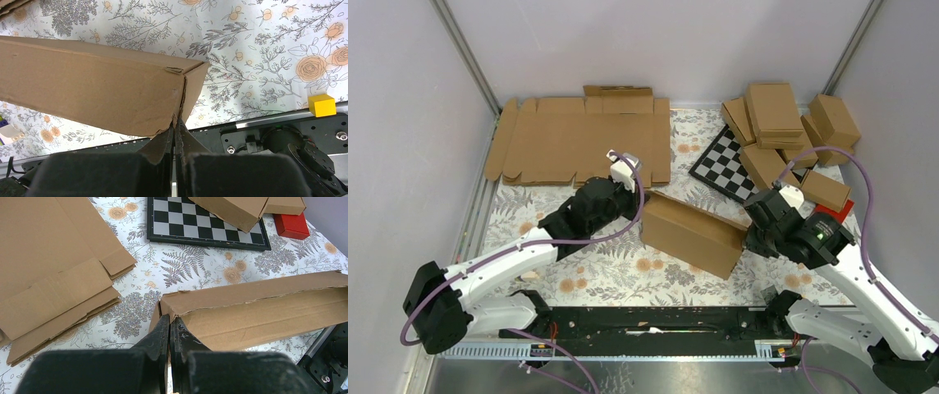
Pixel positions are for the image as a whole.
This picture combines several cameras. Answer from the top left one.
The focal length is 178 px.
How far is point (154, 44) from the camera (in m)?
0.317
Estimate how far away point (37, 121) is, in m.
0.464
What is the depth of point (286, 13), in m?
0.254
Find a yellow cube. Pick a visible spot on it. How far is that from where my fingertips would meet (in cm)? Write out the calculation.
Where the fingertips would meet: at (174, 122), depth ≈ 14.9 cm
Yellow cube: at (322, 104), depth ≈ 25.9 cm
Forward = object depth − fingertip depth = 25.9 − 14.9 = 11.0 cm
Right of the fingertips ≈ 21.7 cm
Down from the fingertips ≈ -1.2 cm
Straight-line distance = √(forward² + right² + down²) = √(11.0² + 21.7² + (-1.2)²) = 24.4 cm
